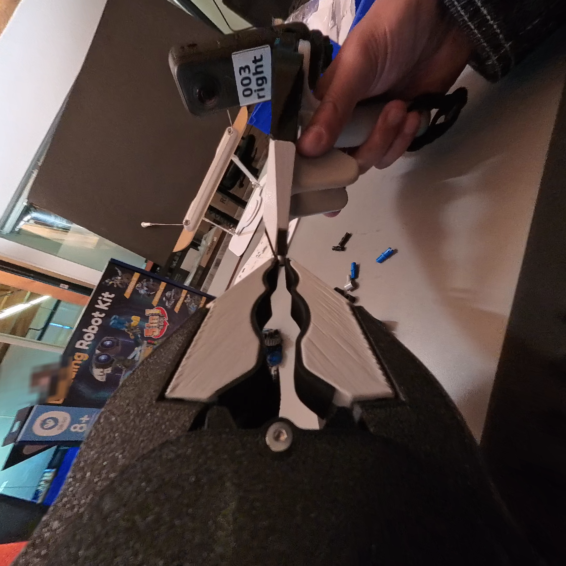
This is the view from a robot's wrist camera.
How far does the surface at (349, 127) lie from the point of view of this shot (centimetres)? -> About 16.9 cm.
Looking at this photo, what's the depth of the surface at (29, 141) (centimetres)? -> 264.4 cm, roughly.
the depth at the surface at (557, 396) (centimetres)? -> About 8.8 cm.
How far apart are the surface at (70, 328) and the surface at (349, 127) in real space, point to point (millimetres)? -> Best guess: 4938 mm.
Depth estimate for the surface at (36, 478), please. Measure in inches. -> Maybe 122.8 in.
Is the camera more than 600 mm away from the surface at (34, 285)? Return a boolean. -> True
